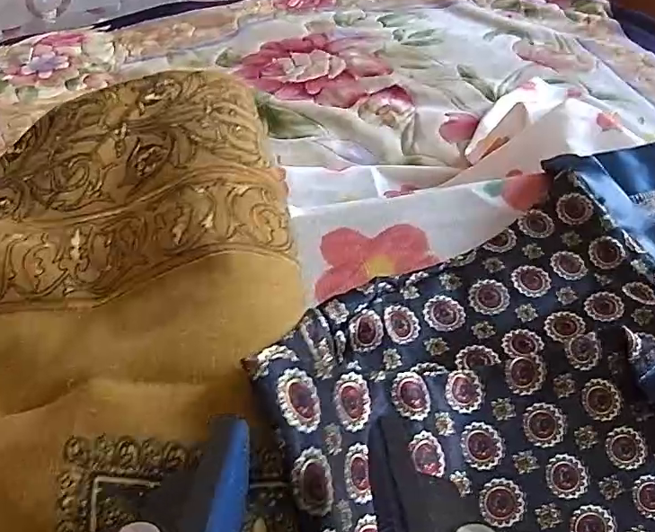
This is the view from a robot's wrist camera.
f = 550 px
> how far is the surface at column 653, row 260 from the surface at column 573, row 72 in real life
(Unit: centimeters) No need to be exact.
Close to 81 centimeters.
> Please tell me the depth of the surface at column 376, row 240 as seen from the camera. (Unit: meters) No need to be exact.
Depth: 0.23 meters.
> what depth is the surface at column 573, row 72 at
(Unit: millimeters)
867 millimeters or so.
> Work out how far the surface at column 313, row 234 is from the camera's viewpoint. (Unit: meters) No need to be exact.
It's roughly 0.23 meters from the lens.
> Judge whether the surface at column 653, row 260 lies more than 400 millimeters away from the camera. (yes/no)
no
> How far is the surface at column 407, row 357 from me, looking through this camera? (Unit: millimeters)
It's roughly 183 millimeters from the lens.
